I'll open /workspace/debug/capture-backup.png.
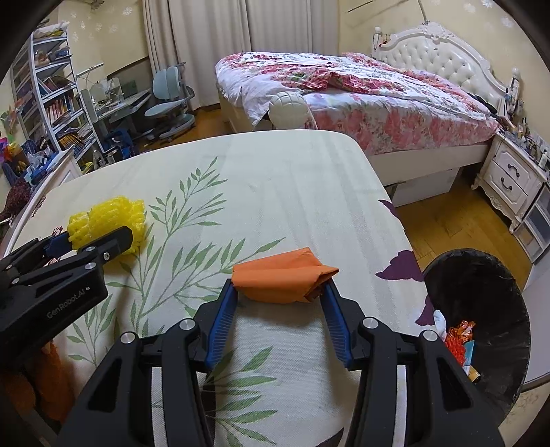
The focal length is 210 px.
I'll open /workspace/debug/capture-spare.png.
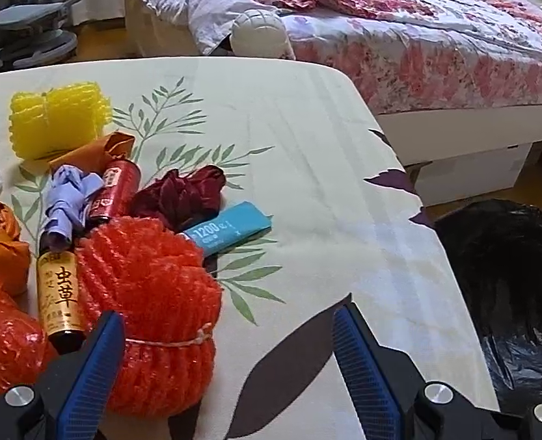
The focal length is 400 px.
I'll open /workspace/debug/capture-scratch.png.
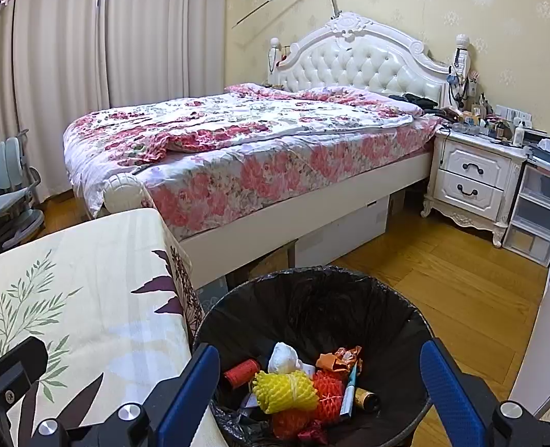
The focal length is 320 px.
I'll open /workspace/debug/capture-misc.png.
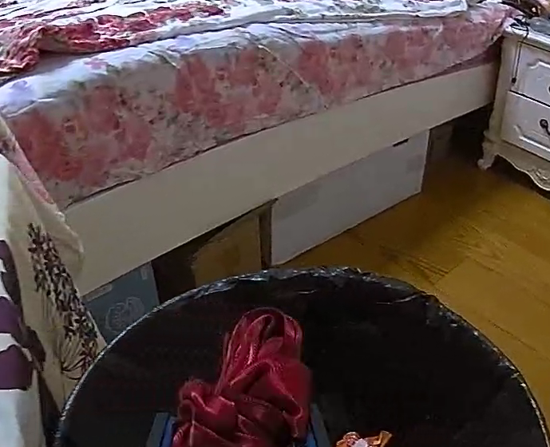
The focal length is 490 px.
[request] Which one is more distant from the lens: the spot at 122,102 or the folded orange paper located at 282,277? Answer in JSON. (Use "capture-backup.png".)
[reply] {"estimate": "spot at 122,102"}
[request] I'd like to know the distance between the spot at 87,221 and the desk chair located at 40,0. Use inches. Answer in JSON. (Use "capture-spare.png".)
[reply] {"estimate_in": 100.8}
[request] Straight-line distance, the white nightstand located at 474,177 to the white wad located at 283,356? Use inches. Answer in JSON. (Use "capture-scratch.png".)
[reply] {"estimate_in": 61.8}
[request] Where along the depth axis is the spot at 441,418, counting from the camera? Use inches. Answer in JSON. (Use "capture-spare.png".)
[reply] {"estimate_in": 2.7}
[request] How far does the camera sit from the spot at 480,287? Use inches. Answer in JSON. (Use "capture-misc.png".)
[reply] {"estimate_in": 46.5}
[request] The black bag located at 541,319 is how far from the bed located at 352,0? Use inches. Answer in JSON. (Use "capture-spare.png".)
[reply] {"estimate_in": 27.4}
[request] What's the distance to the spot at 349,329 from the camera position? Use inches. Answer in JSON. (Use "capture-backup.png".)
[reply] {"estimate_in": 2.9}
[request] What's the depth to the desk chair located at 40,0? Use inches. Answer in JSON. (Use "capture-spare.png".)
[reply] {"estimate_in": 75.0}
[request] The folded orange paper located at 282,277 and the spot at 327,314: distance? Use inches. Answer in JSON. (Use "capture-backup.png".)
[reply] {"estimate_in": 1.2}
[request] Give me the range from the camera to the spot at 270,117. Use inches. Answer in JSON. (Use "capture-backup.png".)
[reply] {"estimate_in": 17.2}
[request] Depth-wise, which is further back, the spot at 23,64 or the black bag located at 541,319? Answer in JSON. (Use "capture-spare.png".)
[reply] {"estimate": "spot at 23,64"}
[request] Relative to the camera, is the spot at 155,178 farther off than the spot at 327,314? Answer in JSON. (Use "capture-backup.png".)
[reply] {"estimate": true}
